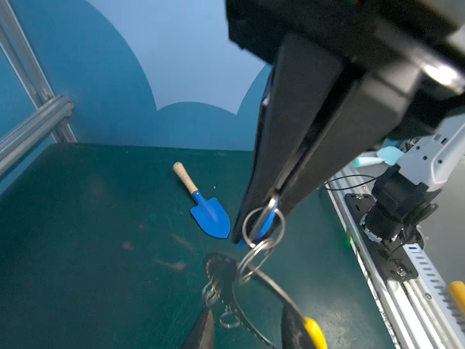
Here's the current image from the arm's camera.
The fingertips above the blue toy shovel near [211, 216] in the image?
No
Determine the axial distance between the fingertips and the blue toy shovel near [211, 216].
About 0.307 metres
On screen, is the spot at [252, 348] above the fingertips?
No
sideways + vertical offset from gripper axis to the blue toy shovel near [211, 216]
0.065 metres to the left and 0.149 metres down
